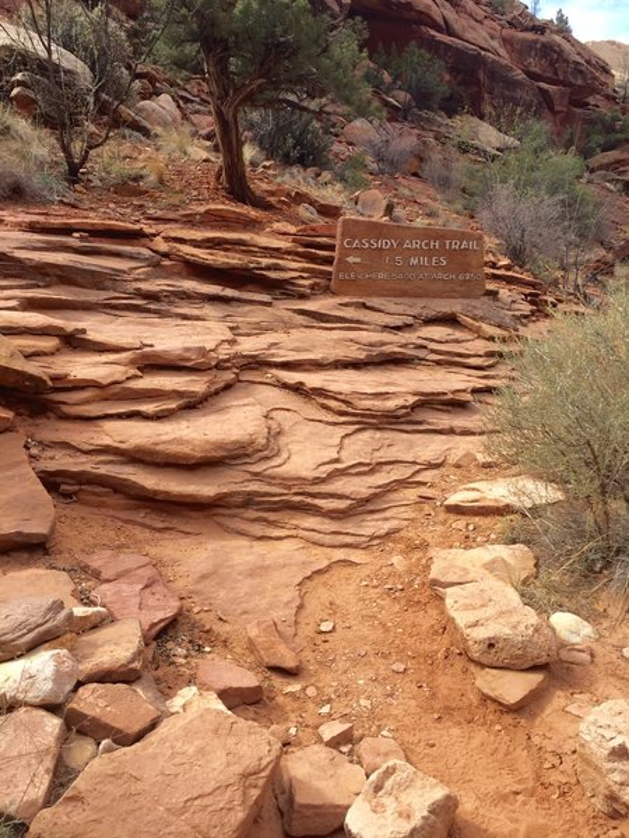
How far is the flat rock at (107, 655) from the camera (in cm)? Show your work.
Edge pixels: (70, 650), (144, 650)
Actual size ≈ 26.3 cm
Size in pixels = 144 - 70 = 74 px
Focal length ≈ 750 px
Depth = focal length * actual size / size in pixels = 750 * 26.3 / 74 = 266.6 cm
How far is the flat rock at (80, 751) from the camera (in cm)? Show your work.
Edge pixels: (86, 736), (69, 773)
Actual size ≈ 12.2 cm
Size in pixels = sqrt((86 - 69)^2 + (773 - 736)^2) = 41 px
Depth = focal length * actual size / size in pixels = 750 * 12.2 / 41 = 223.2 cm
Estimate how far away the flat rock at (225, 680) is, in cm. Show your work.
Edge pixels: (200, 660), (258, 702)
Actual size ≈ 27.6 cm
Size in pixels = sqrt((258 - 200)^2 + (702 - 660)^2) = 72 px
Depth = focal length * actual size / size in pixels = 750 * 27.6 / 72 = 287.5 cm
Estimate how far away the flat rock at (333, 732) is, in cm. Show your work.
Edge pixels: (317, 733), (353, 733)
Actual size ≈ 13.2 cm
Size in pixels = 353 - 317 = 36 px
Depth = focal length * actual size / size in pixels = 750 * 13.2 / 36 = 275.0 cm
